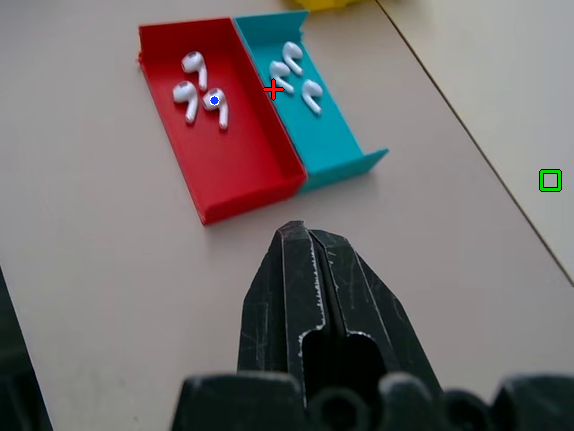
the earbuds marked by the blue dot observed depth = 26.2 cm
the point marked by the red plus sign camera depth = 29.3 cm
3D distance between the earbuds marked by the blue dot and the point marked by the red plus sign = 5.6 cm
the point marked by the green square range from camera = 34.0 cm
